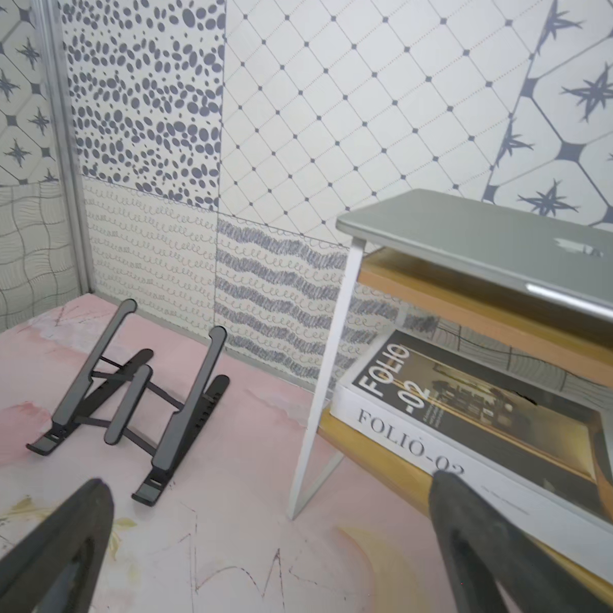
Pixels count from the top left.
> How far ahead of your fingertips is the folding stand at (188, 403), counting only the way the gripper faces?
Roughly 31.7 cm ahead of the tips.
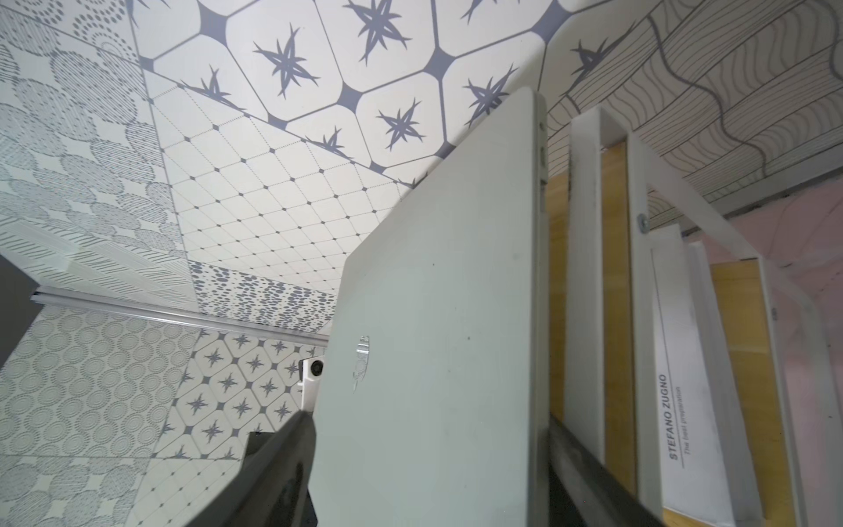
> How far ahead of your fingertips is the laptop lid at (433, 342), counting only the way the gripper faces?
Roughly 5.1 cm ahead of the tips.
